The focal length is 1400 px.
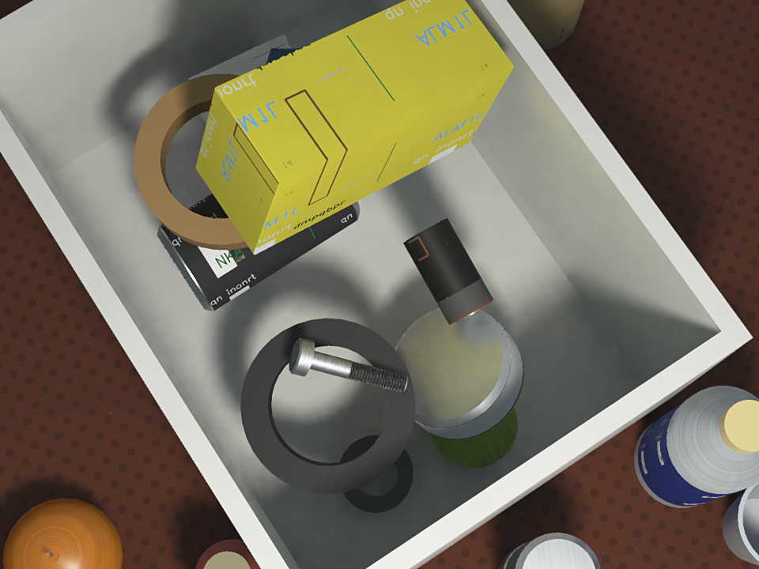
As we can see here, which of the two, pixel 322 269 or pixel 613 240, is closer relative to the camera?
pixel 613 240

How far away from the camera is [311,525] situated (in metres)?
0.979

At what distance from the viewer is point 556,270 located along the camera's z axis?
3.356 ft

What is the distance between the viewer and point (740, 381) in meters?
1.008

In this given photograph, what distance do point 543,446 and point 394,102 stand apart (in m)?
0.317

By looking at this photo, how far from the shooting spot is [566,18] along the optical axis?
3.345 feet

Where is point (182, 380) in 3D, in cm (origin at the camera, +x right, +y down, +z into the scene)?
(-14.1, 6.9, 100.3)

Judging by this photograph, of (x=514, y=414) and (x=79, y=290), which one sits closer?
(x=514, y=414)

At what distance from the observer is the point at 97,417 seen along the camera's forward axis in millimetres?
999

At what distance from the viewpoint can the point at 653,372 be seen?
962 mm

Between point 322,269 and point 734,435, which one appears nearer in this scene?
point 734,435

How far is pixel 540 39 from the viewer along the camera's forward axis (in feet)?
3.437

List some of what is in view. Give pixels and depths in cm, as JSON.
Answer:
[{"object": "battery", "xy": [448, 271], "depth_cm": 88.8}]

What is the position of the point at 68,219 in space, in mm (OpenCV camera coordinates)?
(-179, -37, 805)

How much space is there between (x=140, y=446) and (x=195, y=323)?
0.096 metres

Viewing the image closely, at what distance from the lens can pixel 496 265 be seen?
1.024 metres

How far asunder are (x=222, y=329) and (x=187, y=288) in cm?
4.0

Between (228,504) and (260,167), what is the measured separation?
0.185 m
